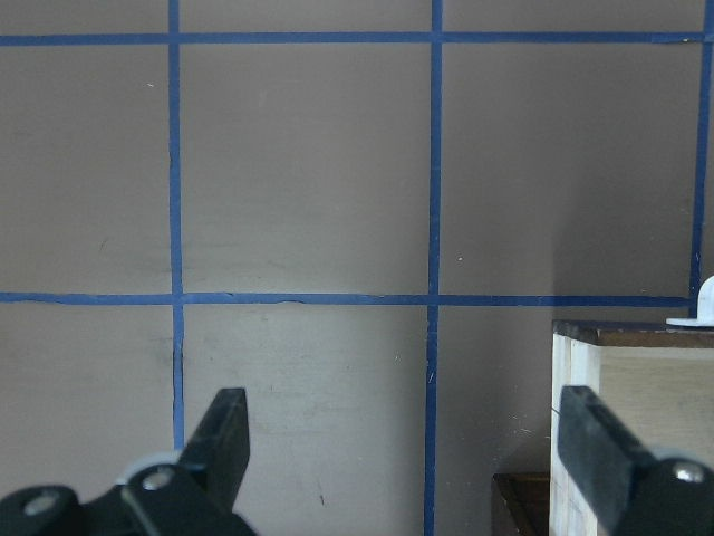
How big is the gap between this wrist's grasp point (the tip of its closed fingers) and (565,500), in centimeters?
28.9

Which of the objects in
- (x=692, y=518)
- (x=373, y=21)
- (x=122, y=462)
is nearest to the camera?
(x=692, y=518)

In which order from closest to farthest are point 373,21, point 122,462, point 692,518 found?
1. point 692,518
2. point 373,21
3. point 122,462

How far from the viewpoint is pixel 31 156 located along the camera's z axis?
0.48 m

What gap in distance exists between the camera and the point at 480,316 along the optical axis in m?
0.48

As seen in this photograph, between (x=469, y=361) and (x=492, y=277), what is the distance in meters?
0.08

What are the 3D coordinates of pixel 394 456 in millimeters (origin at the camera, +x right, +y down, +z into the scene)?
(27, 179, 492)

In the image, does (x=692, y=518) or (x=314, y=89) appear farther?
(x=314, y=89)

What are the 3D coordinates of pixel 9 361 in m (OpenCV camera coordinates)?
(-0.340, 0.090, 0.495)

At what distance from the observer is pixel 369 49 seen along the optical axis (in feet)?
1.54

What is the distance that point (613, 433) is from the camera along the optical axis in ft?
0.37

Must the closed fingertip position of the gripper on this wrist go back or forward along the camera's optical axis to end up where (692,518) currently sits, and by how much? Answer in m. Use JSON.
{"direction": "back", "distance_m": 0.078}

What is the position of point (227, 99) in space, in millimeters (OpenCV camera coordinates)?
(-127, -152, 475)

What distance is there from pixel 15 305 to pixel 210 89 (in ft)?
0.90

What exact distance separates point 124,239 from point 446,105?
322mm

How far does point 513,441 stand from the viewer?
48.9cm

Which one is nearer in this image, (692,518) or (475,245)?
(692,518)

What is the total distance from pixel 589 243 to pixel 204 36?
15.67 inches

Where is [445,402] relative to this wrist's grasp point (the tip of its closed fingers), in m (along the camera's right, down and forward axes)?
(0.063, 0.088, 0.329)

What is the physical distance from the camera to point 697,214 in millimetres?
473

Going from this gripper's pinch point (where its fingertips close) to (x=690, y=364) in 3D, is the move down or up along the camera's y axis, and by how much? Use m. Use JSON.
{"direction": "down", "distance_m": 0.029}

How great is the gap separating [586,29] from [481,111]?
0.12 m

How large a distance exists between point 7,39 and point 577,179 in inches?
21.17

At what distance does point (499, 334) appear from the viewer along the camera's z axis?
1.585ft

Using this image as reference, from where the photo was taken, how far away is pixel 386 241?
480mm

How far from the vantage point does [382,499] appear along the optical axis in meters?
0.49
